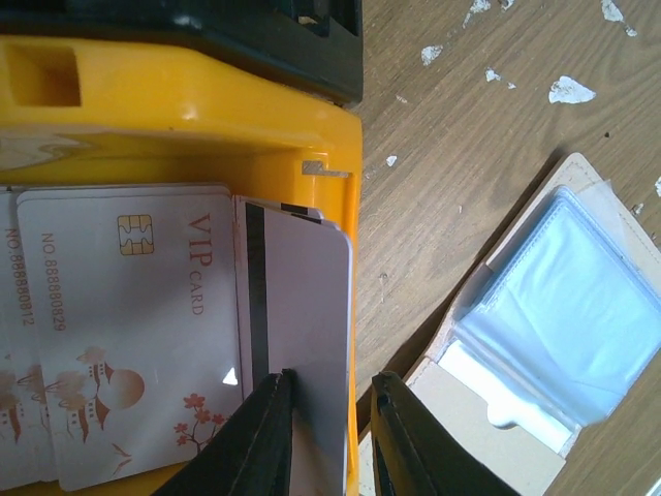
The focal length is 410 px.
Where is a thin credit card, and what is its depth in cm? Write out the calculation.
Position in the image: (131, 274)
Edge pixels: (124, 197), (139, 471)
Size in the image = √((139 − 124)² + (471 − 197)²) = 274 px
Physical size ≈ 8.4 cm
Depth = focal length × physical size ÷ size in the image = 410 × 8.4 ÷ 274 = 12.6 cm
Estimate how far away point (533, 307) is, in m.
0.161
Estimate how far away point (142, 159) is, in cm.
11.4
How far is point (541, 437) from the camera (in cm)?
18.4
